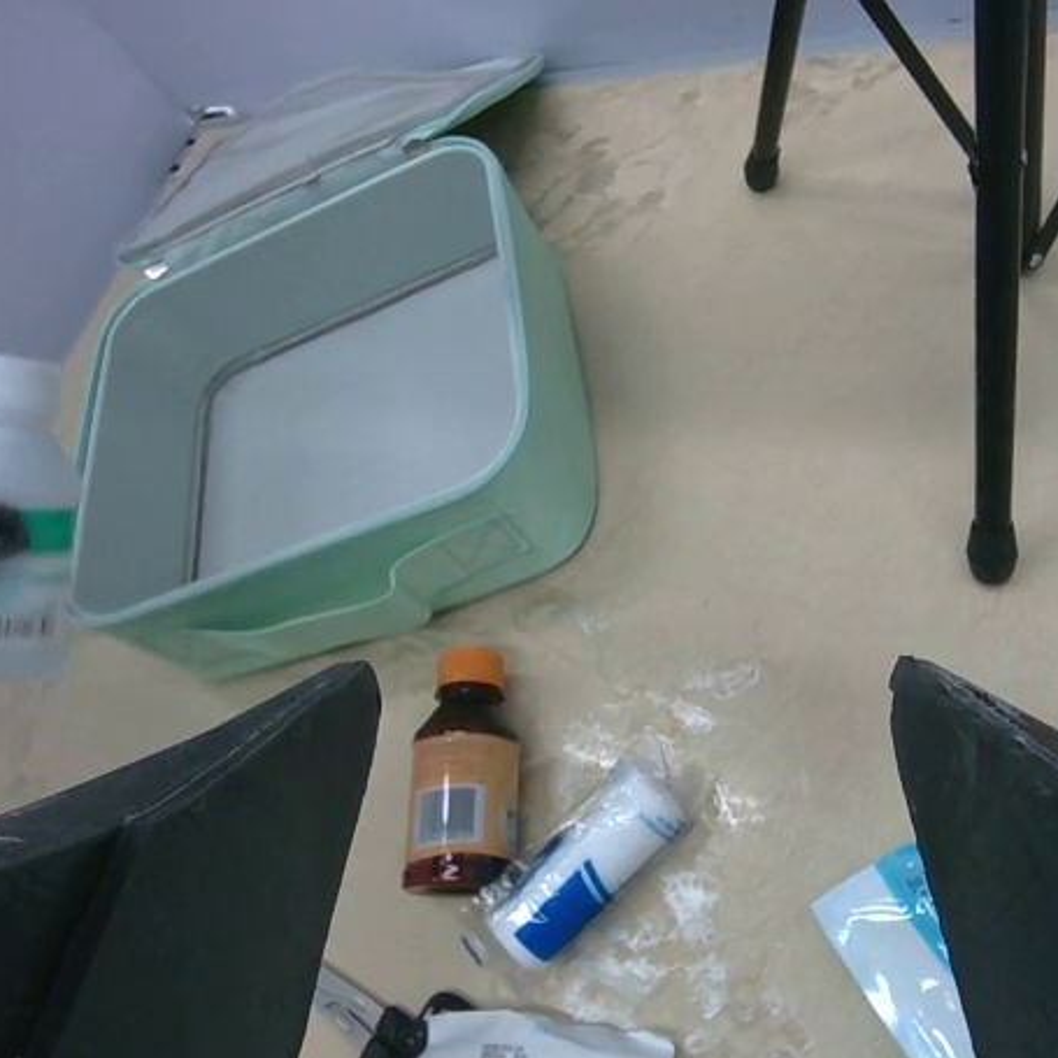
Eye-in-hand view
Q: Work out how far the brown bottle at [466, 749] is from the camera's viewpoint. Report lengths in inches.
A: 14
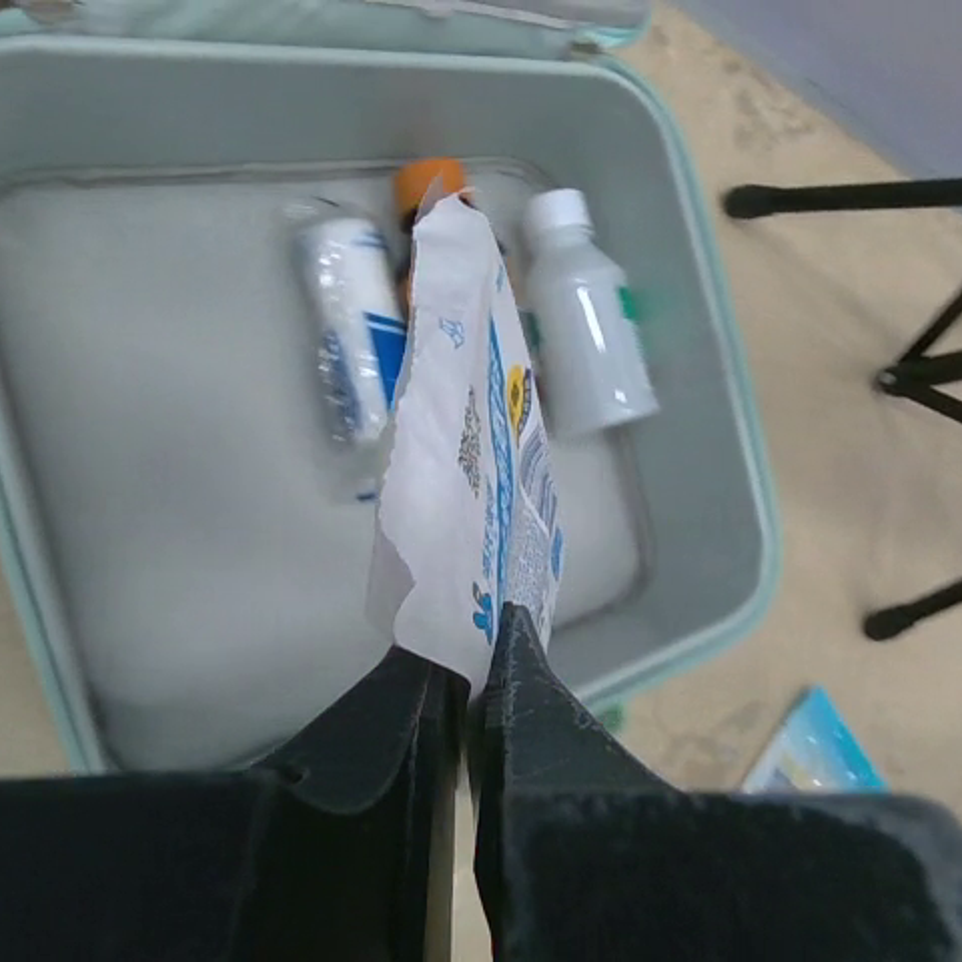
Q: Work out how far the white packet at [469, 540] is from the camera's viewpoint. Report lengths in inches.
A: 4
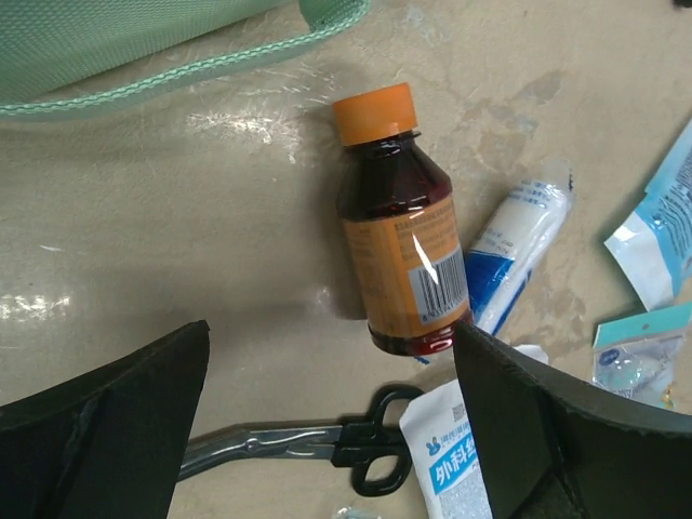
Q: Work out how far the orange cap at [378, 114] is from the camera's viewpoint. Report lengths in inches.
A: 6
